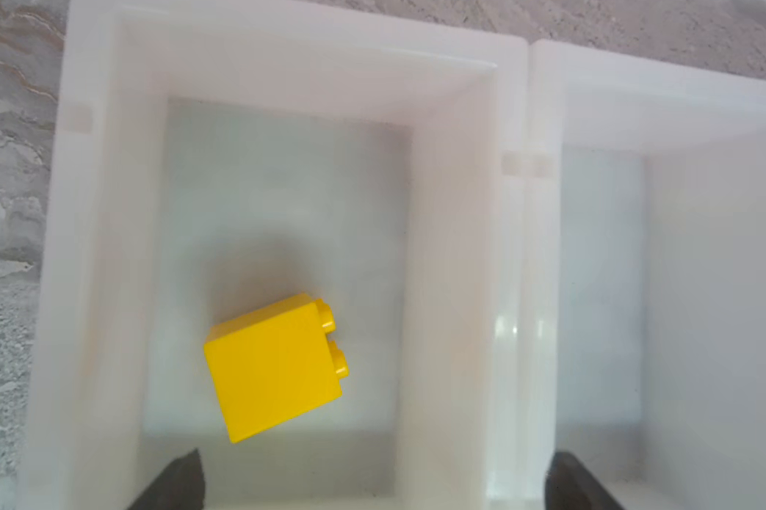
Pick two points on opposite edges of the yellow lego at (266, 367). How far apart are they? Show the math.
Real size ≈ 4.1 cm
Edges: (215, 387), (335, 342)
Apparent size = √((335 - 215)² + (387 - 342)²) = 128 px
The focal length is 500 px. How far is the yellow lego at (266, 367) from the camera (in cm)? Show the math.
Depth = focal length × real size / apparent size = 500 × 4.1 / 128 = 16.0 cm
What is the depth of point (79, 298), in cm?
11.4
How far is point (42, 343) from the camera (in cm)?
11.2
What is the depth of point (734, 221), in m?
0.201
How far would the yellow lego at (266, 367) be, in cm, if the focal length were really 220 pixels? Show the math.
Depth = focal length × real size / apparent size = 220 × 4.1 / 128 = 7.0 cm
